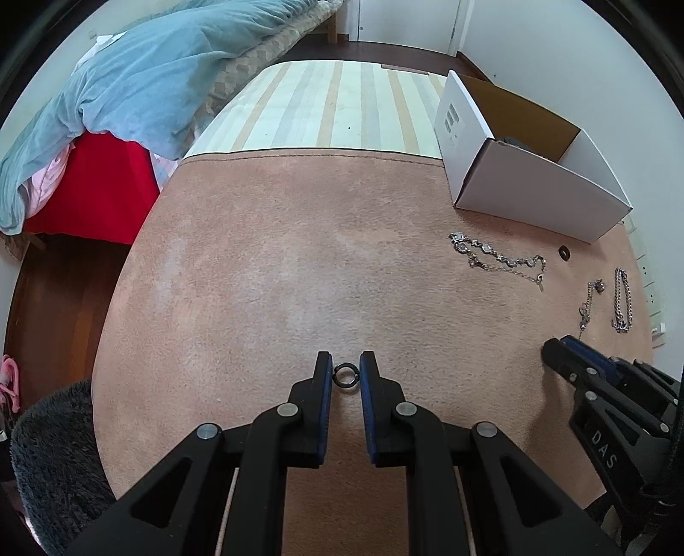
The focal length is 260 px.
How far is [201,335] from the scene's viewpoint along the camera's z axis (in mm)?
143

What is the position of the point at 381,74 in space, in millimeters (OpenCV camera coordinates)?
(54, -309, 279)

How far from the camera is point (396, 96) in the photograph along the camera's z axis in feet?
0.821

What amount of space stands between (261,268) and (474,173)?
0.154 m

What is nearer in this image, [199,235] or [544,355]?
[544,355]

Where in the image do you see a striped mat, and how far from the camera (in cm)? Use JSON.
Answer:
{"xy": [334, 111], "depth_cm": 23.1}

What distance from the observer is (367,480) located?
11.5cm

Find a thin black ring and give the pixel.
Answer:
[346, 376]

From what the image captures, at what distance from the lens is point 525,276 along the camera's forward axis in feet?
0.536

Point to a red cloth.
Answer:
(98,188)

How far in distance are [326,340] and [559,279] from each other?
0.636ft

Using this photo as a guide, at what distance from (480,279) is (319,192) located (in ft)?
0.429

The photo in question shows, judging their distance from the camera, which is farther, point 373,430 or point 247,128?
point 247,128

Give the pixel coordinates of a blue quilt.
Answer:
(140, 72)

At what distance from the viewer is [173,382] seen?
13.0 cm

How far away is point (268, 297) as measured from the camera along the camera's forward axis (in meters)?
0.154

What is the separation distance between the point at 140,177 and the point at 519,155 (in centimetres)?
46.7

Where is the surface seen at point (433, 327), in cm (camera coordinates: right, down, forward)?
(5.4, 2.2, 14.9)

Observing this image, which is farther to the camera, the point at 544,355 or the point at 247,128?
the point at 247,128

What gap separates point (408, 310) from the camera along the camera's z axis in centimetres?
15.3

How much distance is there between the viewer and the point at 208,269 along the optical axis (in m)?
0.159

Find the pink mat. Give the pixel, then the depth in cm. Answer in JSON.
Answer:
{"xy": [264, 264], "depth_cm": 16.2}
